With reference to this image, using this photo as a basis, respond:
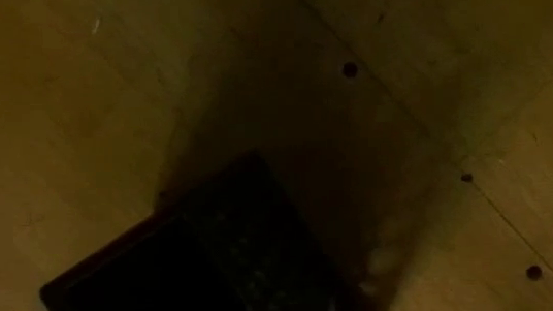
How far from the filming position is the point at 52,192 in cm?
47.6

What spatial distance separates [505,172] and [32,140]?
27.5 centimetres

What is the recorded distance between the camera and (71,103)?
1.521 feet

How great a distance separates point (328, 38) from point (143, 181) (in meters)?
0.138

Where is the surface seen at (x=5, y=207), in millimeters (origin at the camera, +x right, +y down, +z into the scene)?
(-159, 32, 484)

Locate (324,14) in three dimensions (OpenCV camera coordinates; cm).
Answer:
(2.7, -7.7, 42.4)

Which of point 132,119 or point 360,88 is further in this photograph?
point 132,119

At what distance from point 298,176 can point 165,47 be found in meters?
0.103

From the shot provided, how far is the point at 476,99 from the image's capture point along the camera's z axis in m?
0.414

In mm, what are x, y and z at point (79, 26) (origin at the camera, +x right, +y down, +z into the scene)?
(-107, -71, 455)

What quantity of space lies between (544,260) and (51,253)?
297 millimetres

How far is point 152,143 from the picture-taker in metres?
0.458

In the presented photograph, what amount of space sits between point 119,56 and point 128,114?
0.033 metres

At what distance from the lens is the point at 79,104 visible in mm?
463

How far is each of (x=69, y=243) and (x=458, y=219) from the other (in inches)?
9.24

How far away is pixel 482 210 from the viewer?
16.67 inches

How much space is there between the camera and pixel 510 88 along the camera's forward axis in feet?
1.341

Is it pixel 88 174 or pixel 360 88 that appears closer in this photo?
pixel 360 88

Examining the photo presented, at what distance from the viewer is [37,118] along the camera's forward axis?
1.541ft

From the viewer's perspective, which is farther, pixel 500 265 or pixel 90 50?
pixel 90 50

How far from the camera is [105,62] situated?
0.455 m
